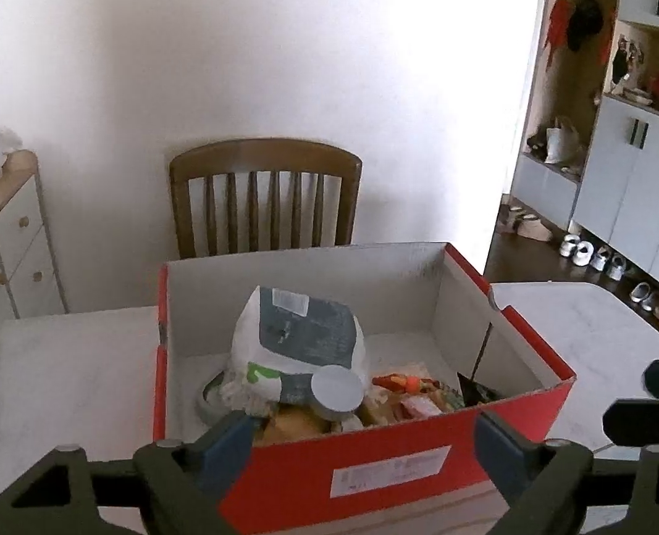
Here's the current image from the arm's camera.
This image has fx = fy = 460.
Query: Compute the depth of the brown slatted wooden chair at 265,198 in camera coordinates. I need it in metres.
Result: 1.158 metres
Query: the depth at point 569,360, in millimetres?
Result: 474 millimetres
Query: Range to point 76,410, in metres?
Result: 0.368 metres
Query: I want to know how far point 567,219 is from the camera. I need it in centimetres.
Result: 254.8 centimetres
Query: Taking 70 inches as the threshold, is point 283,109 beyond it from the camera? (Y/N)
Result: N
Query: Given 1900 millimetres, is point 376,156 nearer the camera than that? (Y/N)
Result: Y
